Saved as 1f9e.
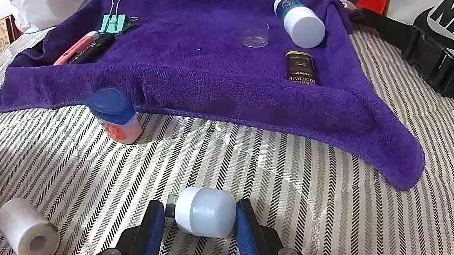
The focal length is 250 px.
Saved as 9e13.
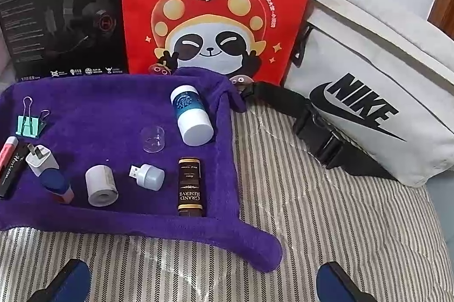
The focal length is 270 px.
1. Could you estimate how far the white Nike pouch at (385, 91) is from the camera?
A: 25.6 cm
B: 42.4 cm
A: 25.6 cm
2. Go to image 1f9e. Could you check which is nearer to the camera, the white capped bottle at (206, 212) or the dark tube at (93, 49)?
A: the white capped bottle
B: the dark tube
A: the white capped bottle
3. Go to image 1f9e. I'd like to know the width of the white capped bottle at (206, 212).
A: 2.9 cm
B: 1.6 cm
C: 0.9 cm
A: 2.9 cm
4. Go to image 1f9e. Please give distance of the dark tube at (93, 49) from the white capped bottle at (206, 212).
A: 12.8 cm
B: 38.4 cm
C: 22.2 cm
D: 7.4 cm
C: 22.2 cm
